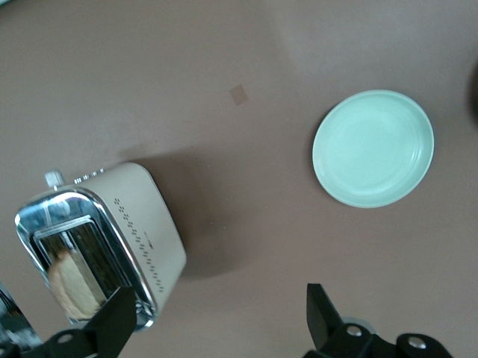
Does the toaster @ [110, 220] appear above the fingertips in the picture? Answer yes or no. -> Yes
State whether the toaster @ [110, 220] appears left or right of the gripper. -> Left
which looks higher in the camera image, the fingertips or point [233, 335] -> The fingertips
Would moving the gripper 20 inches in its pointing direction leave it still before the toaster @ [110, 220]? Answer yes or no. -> No
